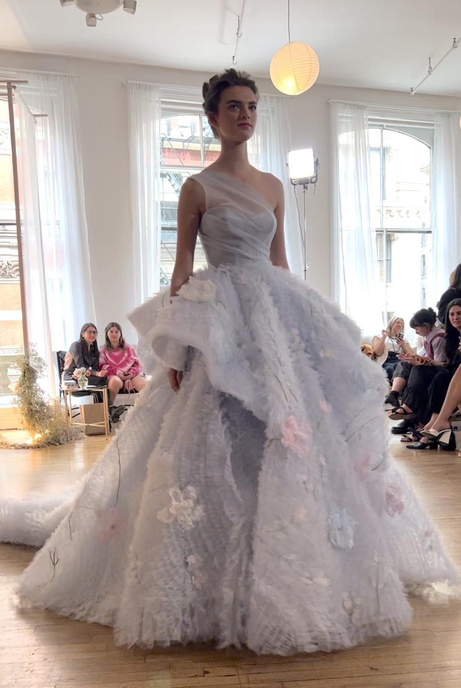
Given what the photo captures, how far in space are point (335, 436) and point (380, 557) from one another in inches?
12.5

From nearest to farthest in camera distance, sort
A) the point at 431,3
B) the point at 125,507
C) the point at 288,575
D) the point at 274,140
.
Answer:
the point at 288,575 < the point at 125,507 < the point at 431,3 < the point at 274,140

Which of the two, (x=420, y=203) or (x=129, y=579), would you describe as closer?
(x=129, y=579)

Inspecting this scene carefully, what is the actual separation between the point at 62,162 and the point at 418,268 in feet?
15.9

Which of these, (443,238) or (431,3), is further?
(443,238)

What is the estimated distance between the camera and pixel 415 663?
4.38ft

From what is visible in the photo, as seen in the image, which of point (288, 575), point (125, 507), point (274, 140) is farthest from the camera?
point (274, 140)

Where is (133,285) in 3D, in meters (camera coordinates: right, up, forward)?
(-1.11, 0.67, 6.36)

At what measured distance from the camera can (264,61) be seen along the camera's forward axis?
632 cm

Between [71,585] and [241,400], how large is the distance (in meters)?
0.77

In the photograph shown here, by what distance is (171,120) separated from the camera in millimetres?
6795

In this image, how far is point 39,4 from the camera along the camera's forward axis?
195 inches

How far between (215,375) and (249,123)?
2.67 ft

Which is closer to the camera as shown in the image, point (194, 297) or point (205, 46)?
point (194, 297)

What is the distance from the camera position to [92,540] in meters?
1.60

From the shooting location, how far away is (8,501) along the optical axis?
7.53 ft

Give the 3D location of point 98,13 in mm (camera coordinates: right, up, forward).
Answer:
(-1111, 2782, 4670)

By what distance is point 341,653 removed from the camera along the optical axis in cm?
137

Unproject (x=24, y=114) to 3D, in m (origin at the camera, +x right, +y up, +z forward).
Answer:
(-2.04, 2.27, 5.49)

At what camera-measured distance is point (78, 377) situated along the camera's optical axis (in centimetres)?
511

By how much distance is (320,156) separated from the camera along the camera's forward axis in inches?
276

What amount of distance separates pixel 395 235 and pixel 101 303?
13.4ft

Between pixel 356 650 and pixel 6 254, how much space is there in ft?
19.5
